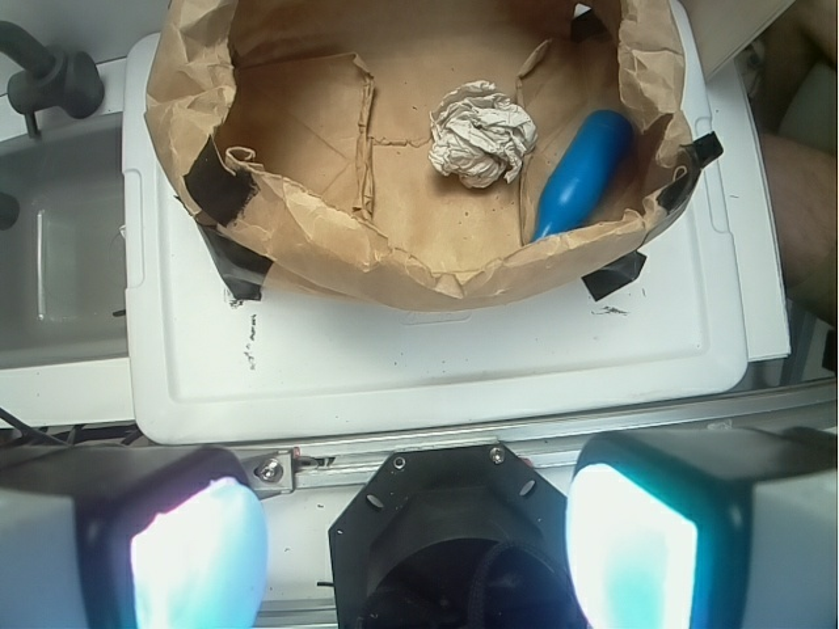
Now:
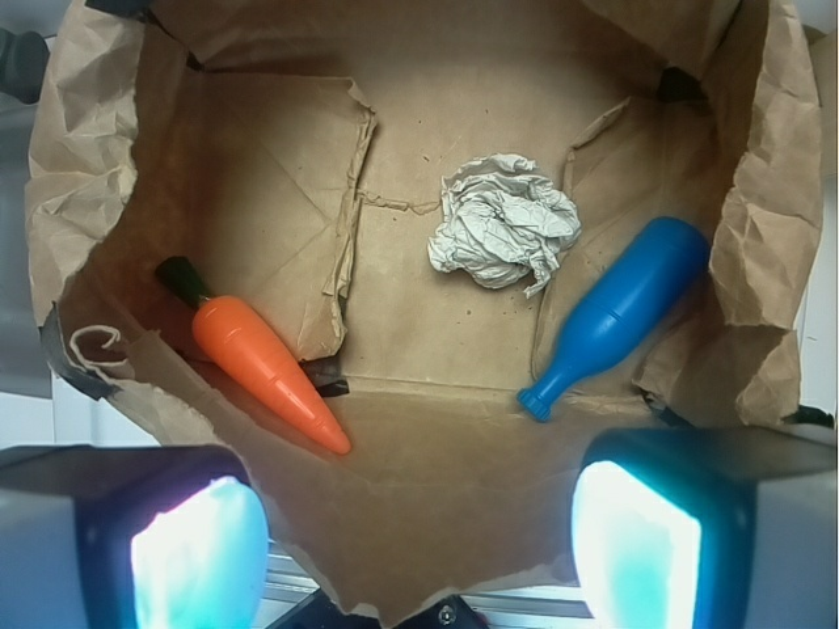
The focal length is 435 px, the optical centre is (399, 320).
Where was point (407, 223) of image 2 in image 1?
[408, 154]
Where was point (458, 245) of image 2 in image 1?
[451, 148]
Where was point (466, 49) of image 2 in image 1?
[430, 28]
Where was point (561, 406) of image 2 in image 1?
hidden
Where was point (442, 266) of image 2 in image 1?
[442, 169]
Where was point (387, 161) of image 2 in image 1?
[386, 113]
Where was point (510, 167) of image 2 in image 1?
[478, 88]
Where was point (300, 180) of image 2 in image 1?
[323, 134]
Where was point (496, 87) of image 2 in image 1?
[456, 51]
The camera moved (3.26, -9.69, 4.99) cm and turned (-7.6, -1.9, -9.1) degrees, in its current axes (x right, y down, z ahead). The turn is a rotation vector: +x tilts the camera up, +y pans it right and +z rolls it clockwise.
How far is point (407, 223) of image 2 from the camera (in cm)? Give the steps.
In image 1: (408, 154)
Lens distortion: small
Corrected for the turn = (408, 154) rotated by (7.6, 1.9, 9.1) degrees = (456, 89)
Disparity in y = 89 - 223 = -134 px
Pixels from centre = 89 - 320 = -231 px
Depth = (focal length · move down - pixels from centre · move ahead) / disparity = (435 · (-9.69) - (-231) · 4.99) / (-134) = (-4215.15 - (-1152.69)) / (-134) = -3062.46 / (-134) = 22.9 cm
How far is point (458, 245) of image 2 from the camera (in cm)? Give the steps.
In image 1: (451, 148)
Lens distortion: small
Corrected for the turn = (451, 148) rotated by (7.6, 1.9, 9.1) degrees = (503, 89)
Disparity in y = 89 - 245 = -156 px
Pixels from centre = 89 - 320 = -231 px
Depth = (focal length · move down - pixels from centre · move ahead) / disparity = (435 · (-9.69) - (-231) · 4.99) / (-156) = (-4215.15 - (-1152.69)) / (-156) = -3062.46 / (-156) = 19.6 cm
